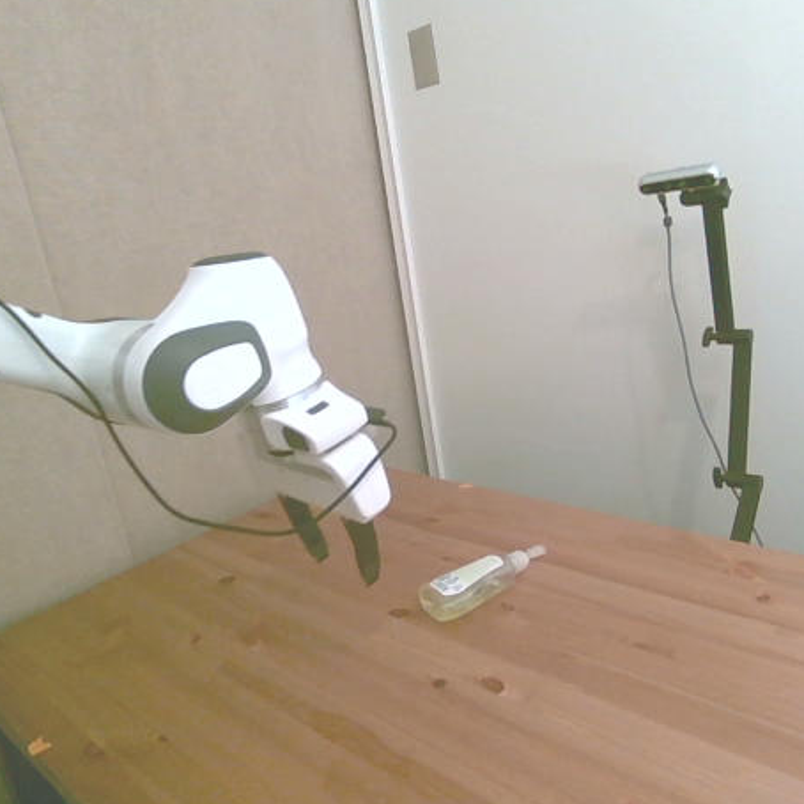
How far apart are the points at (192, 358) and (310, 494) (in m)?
0.210
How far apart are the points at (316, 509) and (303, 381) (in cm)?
18.7
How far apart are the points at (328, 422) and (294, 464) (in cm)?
9.8
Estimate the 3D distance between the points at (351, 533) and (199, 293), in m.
0.273
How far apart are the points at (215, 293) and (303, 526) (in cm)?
29.5
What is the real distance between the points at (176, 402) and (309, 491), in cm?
19.1
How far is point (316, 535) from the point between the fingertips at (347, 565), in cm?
5.0
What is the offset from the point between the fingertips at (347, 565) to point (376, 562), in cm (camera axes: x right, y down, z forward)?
3.5, -1.4, -3.8
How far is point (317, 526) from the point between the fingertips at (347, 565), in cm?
5.5
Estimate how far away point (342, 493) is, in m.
0.652
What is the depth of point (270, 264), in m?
0.623
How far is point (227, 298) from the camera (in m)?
0.592
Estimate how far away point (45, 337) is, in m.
0.575
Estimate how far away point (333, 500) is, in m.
0.670
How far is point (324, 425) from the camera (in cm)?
62.2
